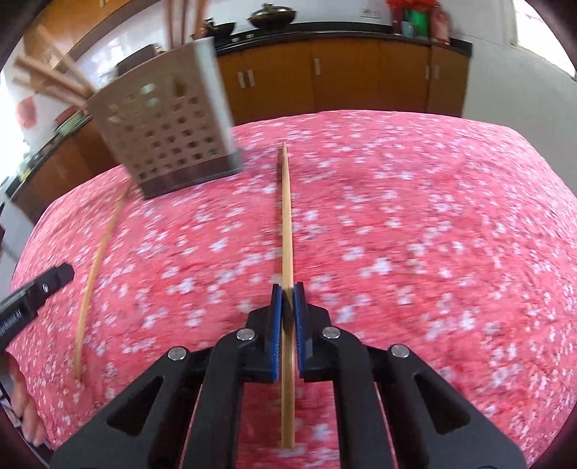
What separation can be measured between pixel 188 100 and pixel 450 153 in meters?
0.287

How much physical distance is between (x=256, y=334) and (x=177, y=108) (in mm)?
186

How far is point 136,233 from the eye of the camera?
18.4 cm

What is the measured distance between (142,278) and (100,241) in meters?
0.110

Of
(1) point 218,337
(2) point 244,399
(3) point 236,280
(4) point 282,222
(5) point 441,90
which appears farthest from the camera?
(5) point 441,90

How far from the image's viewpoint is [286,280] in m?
0.132

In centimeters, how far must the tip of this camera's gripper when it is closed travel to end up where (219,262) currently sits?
5.7

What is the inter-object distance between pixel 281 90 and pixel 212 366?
4.459 ft

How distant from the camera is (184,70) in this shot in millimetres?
128

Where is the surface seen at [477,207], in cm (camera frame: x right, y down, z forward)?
(17.1, -2.4, 14.6)

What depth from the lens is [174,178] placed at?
21.1 centimetres

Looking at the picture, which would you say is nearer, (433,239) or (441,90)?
(433,239)

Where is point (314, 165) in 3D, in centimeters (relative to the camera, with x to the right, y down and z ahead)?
(2.6, -6.7, 20.8)

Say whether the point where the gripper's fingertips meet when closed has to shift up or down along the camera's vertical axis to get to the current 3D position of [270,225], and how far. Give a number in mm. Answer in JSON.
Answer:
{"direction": "up", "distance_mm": 43}

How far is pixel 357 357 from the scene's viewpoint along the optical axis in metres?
0.062

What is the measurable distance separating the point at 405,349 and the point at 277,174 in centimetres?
18.0

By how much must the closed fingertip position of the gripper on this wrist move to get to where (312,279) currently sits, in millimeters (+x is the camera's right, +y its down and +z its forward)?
(14, -9, 4)

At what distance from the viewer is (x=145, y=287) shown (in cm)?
14.3

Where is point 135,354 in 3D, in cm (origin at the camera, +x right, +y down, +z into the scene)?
(-10.5, 8.2, 11.0)

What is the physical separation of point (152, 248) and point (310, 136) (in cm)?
21.0

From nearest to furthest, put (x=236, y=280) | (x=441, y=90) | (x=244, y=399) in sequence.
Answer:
1. (x=244, y=399)
2. (x=236, y=280)
3. (x=441, y=90)

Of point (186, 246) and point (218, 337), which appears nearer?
point (218, 337)

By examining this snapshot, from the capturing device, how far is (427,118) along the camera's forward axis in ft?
0.890

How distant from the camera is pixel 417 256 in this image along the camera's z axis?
0.426 feet

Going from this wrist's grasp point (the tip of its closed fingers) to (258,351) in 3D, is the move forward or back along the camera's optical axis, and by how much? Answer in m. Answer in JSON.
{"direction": "back", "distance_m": 0.059}

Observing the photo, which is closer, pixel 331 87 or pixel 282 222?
pixel 282 222

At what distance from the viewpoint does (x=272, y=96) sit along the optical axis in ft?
3.693
